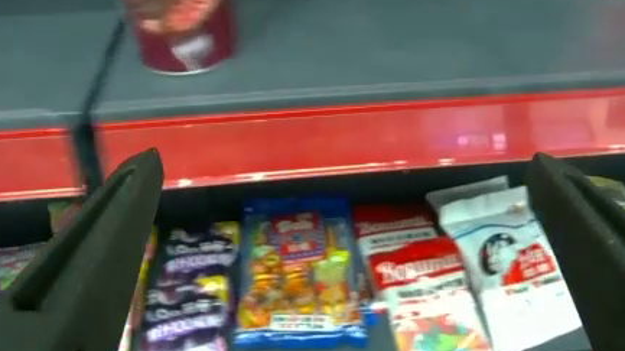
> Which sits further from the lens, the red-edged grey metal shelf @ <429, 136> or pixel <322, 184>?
pixel <322, 184>
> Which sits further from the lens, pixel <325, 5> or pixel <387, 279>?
pixel <387, 279>
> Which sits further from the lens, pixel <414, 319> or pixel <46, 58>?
pixel <414, 319>
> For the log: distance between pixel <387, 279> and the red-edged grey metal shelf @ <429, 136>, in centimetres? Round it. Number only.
38
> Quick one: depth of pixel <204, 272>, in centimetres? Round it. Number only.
66
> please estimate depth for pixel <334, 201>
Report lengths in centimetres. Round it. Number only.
73
